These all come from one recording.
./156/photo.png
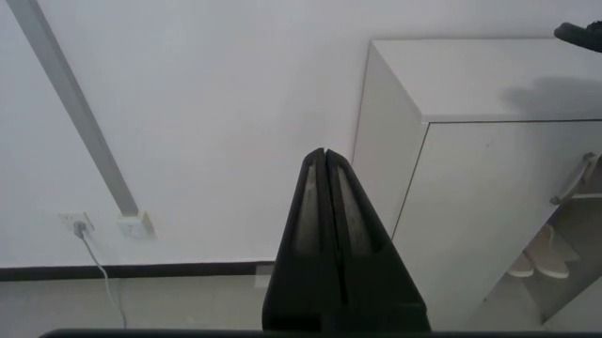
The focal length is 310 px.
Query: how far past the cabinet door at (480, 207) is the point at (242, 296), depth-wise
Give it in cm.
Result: Just about 50.2cm.
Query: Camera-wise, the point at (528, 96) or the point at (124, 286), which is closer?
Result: The point at (528, 96) is closer.
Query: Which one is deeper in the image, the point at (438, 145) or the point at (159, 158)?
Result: The point at (159, 158) is farther.
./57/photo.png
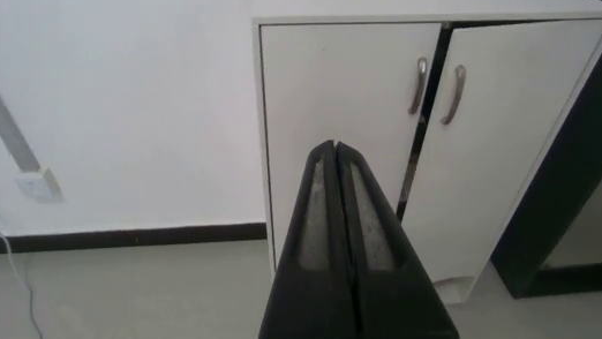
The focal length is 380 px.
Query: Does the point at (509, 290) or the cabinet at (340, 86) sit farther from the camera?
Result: The point at (509, 290), by depth.
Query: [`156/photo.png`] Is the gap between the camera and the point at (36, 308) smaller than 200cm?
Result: yes
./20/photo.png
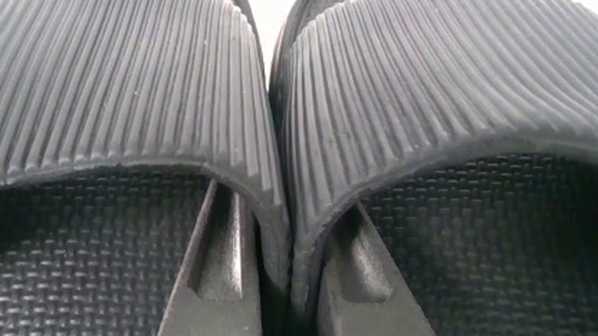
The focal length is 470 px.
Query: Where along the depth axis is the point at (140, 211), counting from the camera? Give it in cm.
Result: About 14.0cm from the camera.
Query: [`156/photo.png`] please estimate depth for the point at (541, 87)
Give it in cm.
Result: The point at (541, 87) sits about 37.2cm away.
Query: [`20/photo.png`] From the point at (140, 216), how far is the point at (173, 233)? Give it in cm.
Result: About 1.2cm, straight-line.
